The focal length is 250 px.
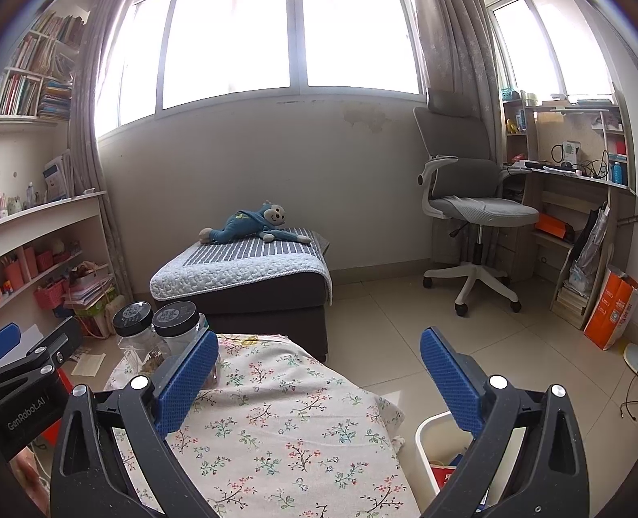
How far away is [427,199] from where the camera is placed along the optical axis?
1172 millimetres

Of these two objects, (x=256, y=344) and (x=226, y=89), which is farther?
(x=226, y=89)

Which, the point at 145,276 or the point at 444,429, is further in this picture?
the point at 145,276

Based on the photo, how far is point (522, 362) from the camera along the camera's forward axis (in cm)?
63.1

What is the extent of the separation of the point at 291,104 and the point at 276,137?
19.9 cm

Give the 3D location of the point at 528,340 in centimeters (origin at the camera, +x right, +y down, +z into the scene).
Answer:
(87.0, 33.7, 72.1)

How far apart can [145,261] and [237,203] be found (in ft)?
2.175

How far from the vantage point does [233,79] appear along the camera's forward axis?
3.306 ft

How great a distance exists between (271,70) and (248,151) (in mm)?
476

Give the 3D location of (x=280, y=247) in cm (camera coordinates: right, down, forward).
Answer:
(-12.6, -4.0, 82.7)

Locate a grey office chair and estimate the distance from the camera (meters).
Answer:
(474, 215), 0.825 meters

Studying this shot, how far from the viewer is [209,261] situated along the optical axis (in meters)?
0.739

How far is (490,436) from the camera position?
4.3 cm

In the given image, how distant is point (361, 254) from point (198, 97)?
1269 millimetres

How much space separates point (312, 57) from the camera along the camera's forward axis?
1017 millimetres

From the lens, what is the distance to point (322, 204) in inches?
49.86

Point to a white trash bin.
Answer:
(438, 449)

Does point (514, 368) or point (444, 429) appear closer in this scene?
point (444, 429)

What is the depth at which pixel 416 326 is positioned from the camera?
0.969 meters
